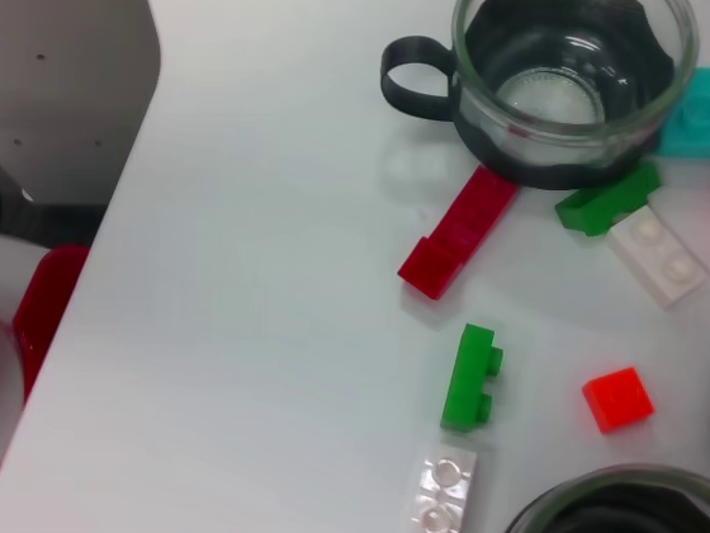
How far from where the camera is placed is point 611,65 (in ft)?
0.892

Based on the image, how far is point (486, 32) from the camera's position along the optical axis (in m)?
0.269

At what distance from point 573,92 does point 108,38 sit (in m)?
0.577

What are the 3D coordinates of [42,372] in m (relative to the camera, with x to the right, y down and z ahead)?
(-0.105, 0.036, 0.262)

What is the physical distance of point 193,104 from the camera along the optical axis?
29.7 centimetres

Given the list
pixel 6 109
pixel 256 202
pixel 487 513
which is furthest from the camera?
pixel 6 109

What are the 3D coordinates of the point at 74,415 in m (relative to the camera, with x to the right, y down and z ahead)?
(-0.092, 0.049, 0.255)

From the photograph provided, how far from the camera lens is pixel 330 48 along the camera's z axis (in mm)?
302

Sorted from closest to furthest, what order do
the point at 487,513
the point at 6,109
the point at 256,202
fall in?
1. the point at 487,513
2. the point at 256,202
3. the point at 6,109

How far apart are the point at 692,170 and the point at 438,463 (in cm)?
13.9

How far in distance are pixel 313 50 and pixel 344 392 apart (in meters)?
0.136

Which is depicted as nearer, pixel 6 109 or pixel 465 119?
pixel 465 119

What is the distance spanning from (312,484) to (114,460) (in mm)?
64

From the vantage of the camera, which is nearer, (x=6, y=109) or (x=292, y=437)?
(x=292, y=437)

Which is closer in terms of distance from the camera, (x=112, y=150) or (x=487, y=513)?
(x=487, y=513)

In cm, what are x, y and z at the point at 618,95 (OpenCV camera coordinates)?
(9.3, -6.0, 27.2)

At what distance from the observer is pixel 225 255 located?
0.273m

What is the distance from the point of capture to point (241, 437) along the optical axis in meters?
0.249

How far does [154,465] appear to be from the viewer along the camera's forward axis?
0.247 m

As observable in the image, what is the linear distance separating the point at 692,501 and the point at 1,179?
113.9 cm

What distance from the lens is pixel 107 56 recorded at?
2.538 ft

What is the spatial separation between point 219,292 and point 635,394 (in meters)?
0.141

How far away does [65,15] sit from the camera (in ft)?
2.338
